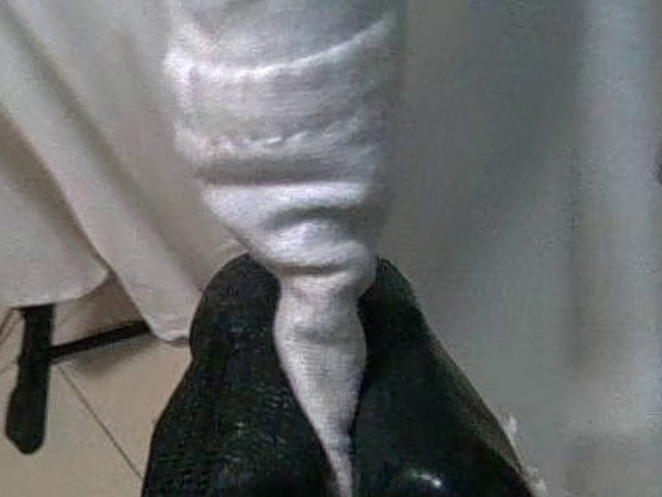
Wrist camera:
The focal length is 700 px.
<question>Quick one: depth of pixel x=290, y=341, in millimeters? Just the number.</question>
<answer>64</answer>
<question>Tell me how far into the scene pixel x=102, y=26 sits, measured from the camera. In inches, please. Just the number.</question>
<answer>22.8</answer>
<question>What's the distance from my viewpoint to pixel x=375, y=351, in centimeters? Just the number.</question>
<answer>6.8</answer>
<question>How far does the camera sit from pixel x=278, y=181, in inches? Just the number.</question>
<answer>2.4</answer>
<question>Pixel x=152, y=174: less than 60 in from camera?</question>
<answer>Yes.</answer>
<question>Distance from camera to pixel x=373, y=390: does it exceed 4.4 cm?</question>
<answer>Yes.</answer>
